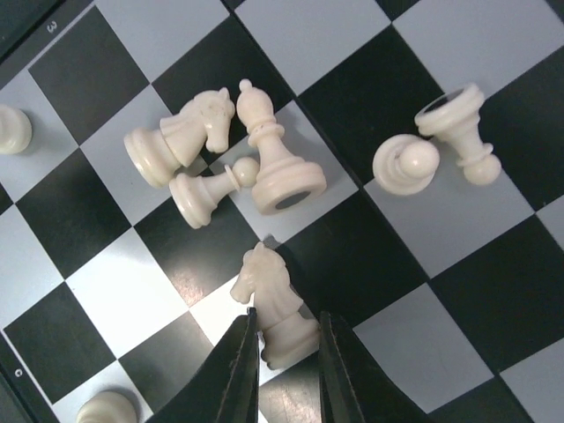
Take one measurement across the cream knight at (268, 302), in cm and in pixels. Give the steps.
Actual span ~ 3.2 cm
Opposite edges: (243, 256), (301, 359)
Span in the image = sqrt((301 - 243)**2 + (359 - 256)**2) = 118 px
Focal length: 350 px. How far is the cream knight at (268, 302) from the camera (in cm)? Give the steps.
Distance from the camera = focal length * actual span / span in the image = 350 * 3.2 / 118 = 9.5 cm
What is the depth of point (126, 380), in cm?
11.2
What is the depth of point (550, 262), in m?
0.089
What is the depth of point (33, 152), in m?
0.113
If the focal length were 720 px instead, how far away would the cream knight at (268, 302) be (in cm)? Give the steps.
Distance from the camera = focal length * actual span / span in the image = 720 * 3.2 / 118 = 19.5 cm
